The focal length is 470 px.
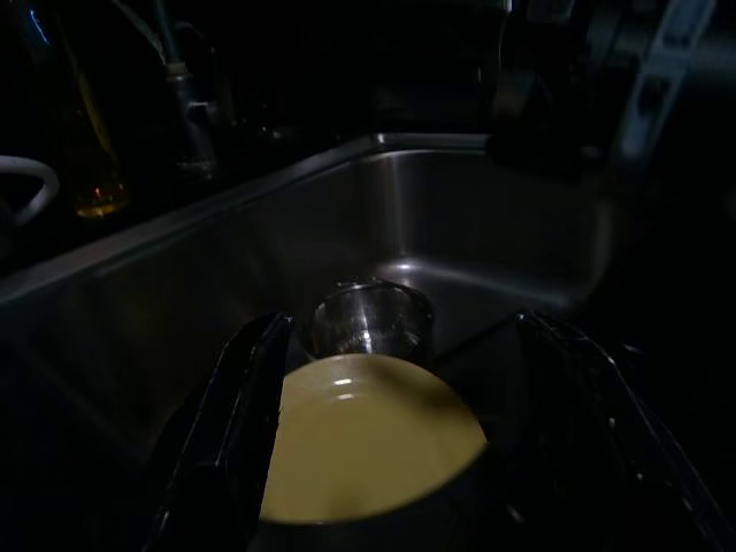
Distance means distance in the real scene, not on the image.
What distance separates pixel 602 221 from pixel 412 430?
1.015 ft

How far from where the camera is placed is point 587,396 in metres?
0.076

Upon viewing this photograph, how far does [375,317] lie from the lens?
51.7 centimetres

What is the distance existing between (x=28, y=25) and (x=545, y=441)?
1.498ft

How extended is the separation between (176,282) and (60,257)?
94mm

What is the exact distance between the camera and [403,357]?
1.585 ft

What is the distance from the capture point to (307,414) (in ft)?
1.309

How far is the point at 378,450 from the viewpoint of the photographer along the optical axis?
1.190 feet

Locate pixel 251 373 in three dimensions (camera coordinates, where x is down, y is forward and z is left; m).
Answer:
(0.018, 0.079, 0.021)

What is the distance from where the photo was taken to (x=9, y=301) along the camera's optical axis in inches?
12.95

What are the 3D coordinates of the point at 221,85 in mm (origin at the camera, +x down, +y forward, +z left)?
(-186, 479, 156)

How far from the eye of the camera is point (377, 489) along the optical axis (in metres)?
0.328

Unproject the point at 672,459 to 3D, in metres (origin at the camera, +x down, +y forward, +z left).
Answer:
(0.026, 0.063, -0.040)

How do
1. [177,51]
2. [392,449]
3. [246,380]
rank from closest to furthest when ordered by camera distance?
[246,380] < [392,449] < [177,51]

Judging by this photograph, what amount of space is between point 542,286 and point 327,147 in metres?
0.318

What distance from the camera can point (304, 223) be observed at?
0.552m

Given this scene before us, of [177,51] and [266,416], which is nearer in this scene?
[266,416]

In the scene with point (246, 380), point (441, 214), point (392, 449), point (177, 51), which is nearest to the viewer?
point (246, 380)

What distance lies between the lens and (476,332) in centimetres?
54.6

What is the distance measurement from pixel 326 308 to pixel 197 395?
42.8 cm

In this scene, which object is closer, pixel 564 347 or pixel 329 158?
pixel 564 347

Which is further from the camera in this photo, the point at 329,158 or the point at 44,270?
the point at 329,158

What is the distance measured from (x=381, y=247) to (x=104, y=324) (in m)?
0.357
